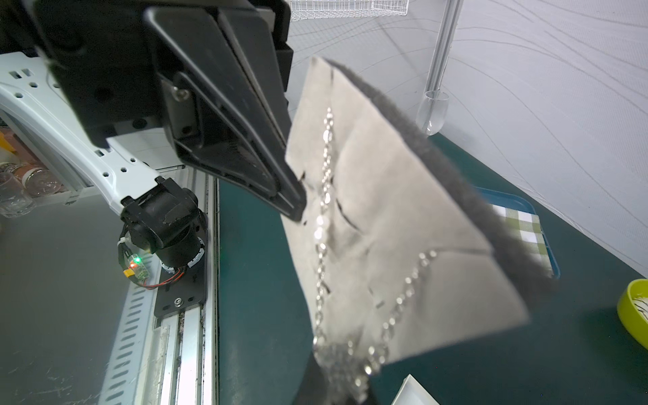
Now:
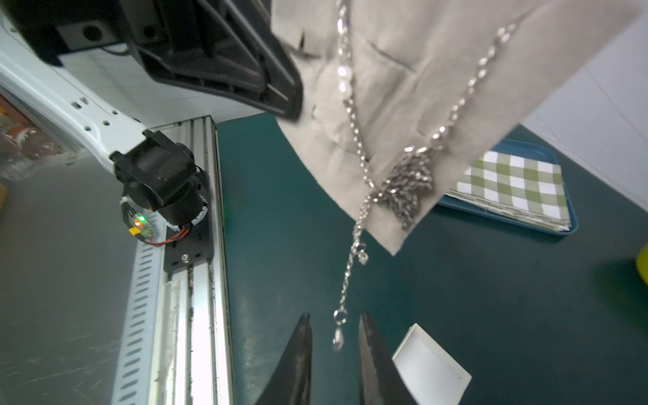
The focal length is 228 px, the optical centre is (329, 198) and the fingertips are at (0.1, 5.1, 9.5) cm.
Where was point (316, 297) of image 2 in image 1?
[309, 346]
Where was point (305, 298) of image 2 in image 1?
[298, 348]
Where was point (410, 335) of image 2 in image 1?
[404, 387]
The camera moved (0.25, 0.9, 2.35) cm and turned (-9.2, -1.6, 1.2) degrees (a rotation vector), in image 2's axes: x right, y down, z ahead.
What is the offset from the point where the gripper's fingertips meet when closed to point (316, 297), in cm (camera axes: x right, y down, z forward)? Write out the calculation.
In image 1: (309, 346)
Lens distortion: small
With the camera's turn undone = (309, 346) rotated by (9.2, 1.6, -1.2) degrees = (319, 299)
Shift in x = 319 - 316 = 3 px, too small to triangulate
Depth by eye ≈ 33.4 cm
Right of the camera ≈ -1.9 cm
Down from the camera ≈ 13.6 cm
Offset = (right, down, depth) - fingertips = (-1.9, 13.6, 33.4) - (0.1, 5.1, 9.5) = (-2.0, 8.5, 23.9) cm
Between the fingers? no
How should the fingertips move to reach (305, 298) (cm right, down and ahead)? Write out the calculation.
In image 1: (298, 348)
Lens distortion: small
With the camera's turn undone = (298, 348) rotated by (9.2, 1.6, -1.2) degrees = (309, 300)
Shift in x = 309 - 305 = 4 px, too small to triangulate
Depth by eye ≈ 33.3 cm
Right of the camera ≈ -3.4 cm
Down from the camera ≈ 13.7 cm
Offset = (right, down, depth) - fingertips = (-3.4, 13.7, 33.3) - (0.1, 5.1, 9.5) = (-3.5, 8.6, 23.8) cm
Between the fingers? no
